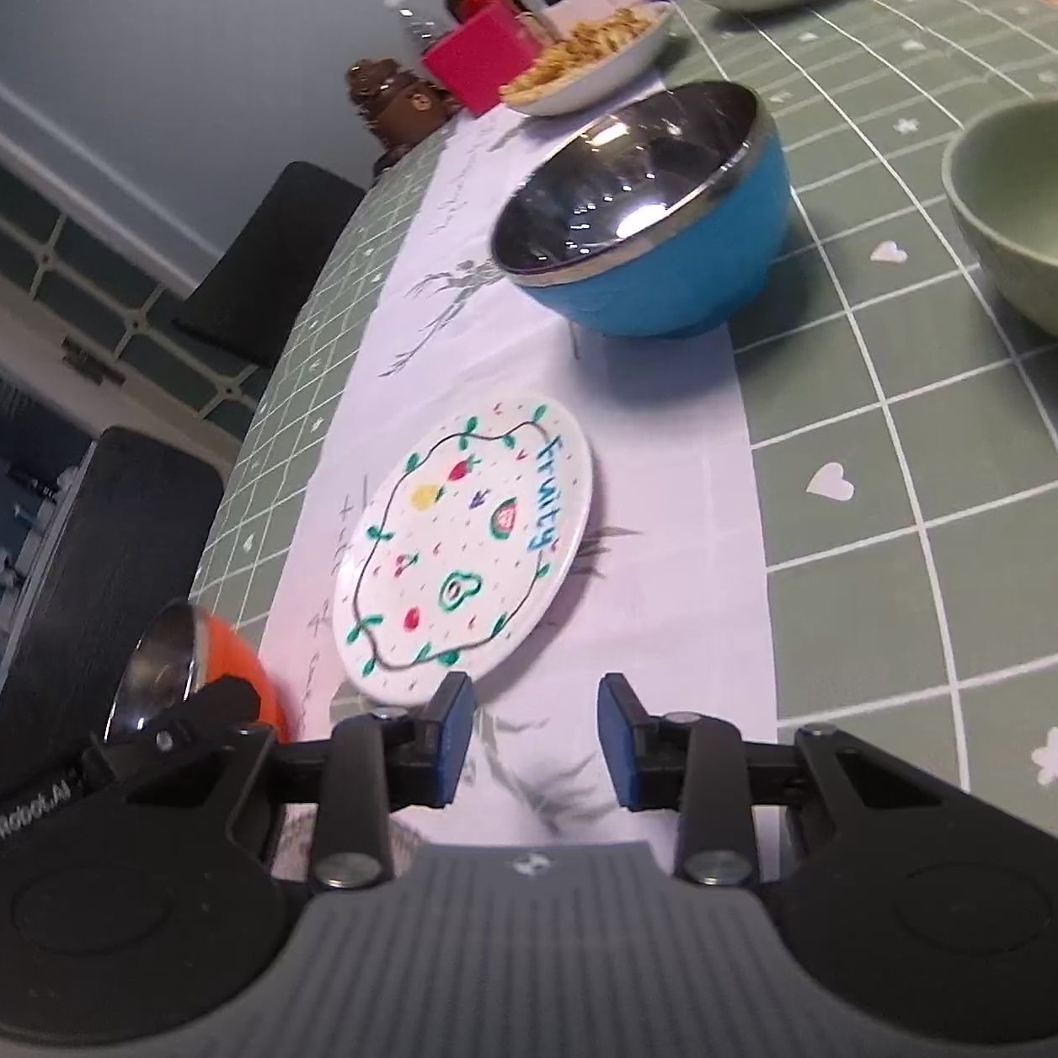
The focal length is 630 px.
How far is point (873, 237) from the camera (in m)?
0.205
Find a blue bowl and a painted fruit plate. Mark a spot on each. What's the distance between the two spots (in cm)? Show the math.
Blue bowl: pixel (622, 264), depth ≈ 18.9 cm
Painted fruit plate: pixel (462, 549), depth ≈ 26.3 cm
Difference in the image plane ≈ 11.0 cm
Depth difference = 26.3 − 18.9 = 7.4 cm
Distance = √(difference in the image plane² + depth difference²) = √(11.0² + 7.4²) = 13.3 cm
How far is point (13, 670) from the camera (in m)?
0.442
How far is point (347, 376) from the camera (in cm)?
46.8
